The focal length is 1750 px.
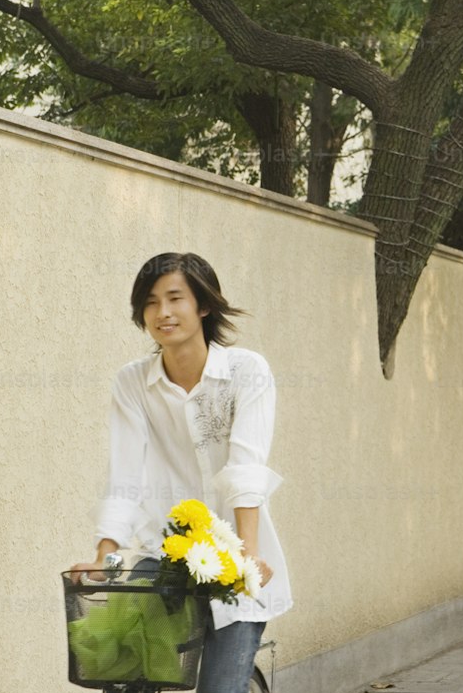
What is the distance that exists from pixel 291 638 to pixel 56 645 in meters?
2.51

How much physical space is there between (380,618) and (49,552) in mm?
4172

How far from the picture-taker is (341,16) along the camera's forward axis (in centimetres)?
1388

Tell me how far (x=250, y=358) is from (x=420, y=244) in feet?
19.4

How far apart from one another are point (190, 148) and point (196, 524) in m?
16.4

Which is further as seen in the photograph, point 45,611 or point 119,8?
point 119,8

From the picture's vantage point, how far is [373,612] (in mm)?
10081

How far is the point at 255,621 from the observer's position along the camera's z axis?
479 cm

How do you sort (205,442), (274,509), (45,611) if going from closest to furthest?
1. (205,442)
2. (45,611)
3. (274,509)

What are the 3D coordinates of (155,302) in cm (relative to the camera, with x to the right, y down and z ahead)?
(-21, -12, 483)

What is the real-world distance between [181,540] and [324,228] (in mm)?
5344

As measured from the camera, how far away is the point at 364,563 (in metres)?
9.91

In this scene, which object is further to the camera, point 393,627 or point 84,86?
point 84,86

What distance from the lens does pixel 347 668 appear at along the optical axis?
9.54 meters

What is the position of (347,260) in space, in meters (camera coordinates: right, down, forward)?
(0.66, -0.49, 9.92)

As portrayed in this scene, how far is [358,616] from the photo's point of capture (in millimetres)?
9812

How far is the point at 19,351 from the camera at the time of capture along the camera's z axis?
20.5 feet

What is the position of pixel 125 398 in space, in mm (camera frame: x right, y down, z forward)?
(-293, 145, 4877)

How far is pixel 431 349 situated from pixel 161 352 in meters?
6.68

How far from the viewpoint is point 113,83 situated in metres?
14.4

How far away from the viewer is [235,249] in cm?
827

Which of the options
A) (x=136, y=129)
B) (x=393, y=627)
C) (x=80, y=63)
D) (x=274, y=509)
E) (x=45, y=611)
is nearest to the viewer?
(x=45, y=611)

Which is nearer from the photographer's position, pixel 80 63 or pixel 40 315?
pixel 40 315
